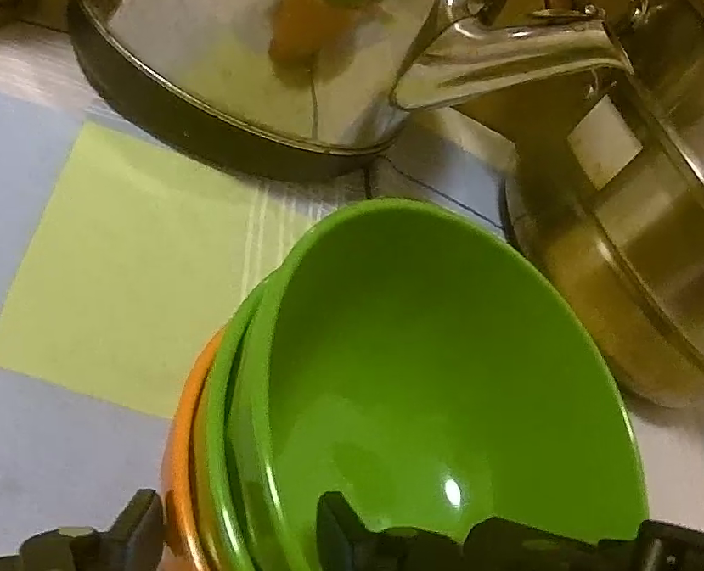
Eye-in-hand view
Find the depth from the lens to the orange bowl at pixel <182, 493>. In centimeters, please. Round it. 13cm
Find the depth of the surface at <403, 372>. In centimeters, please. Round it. 22cm
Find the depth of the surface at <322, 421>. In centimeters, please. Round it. 20cm
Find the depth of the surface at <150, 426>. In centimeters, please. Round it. 23cm
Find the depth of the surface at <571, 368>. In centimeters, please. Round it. 21cm
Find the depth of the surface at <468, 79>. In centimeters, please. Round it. 29cm
